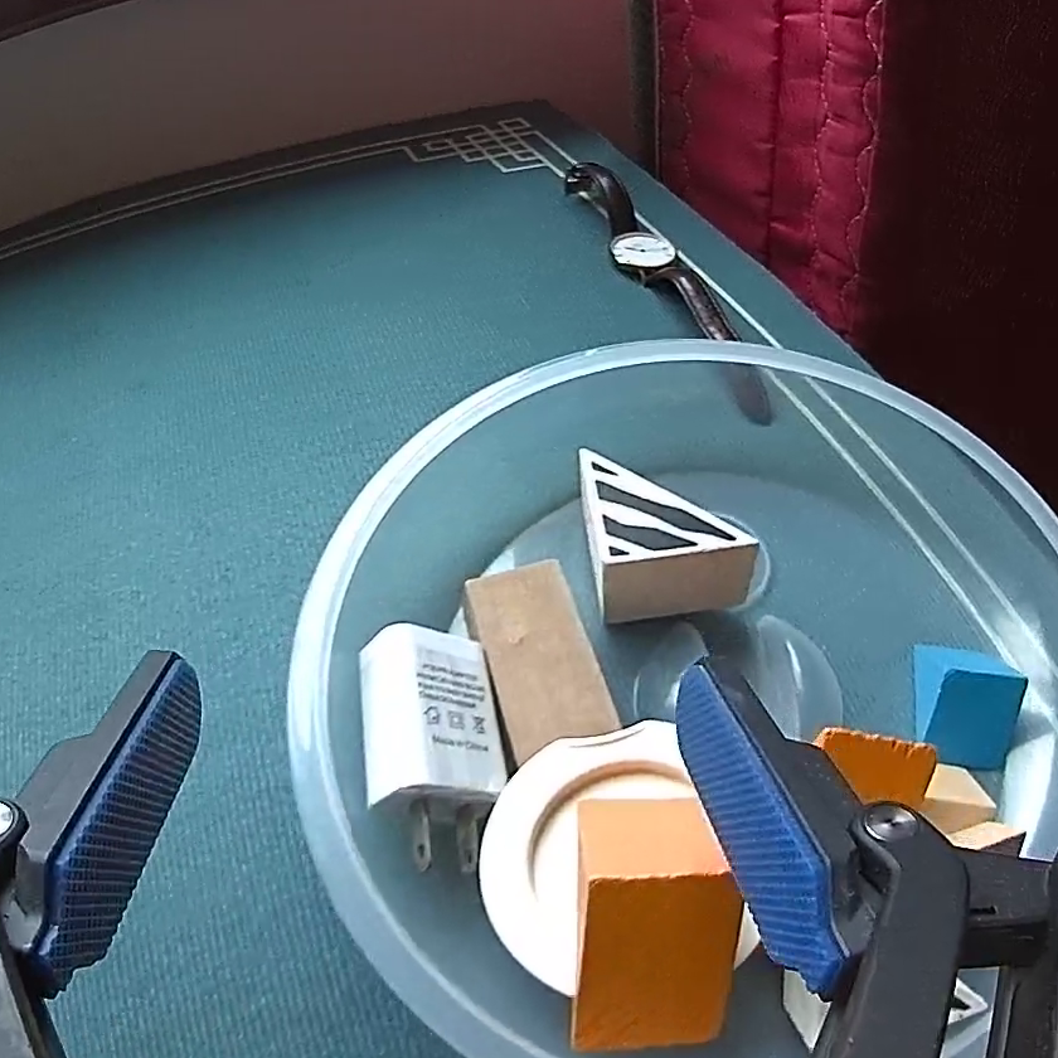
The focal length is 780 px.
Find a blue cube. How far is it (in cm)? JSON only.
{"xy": [969, 699], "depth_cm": 16.7}
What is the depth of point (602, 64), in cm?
48.3
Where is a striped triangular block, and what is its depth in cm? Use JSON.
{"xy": [666, 542], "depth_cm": 19.7}
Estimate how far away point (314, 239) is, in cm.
37.4
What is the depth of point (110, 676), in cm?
21.2
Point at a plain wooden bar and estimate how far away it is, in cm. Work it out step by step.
Position in the image: (540, 655)
Opposite edges: (490, 674), (589, 639)
Span in pixels = sqrt((589 - 490)**2 + (674 - 639)**2) = 105 px
True span ~ 2.7 cm
Distance from the camera = focal length * true span / span in pixels = 780 * 2.7 / 105 = 20.1 cm
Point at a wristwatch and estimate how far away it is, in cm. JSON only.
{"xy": [641, 252], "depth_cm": 33.8}
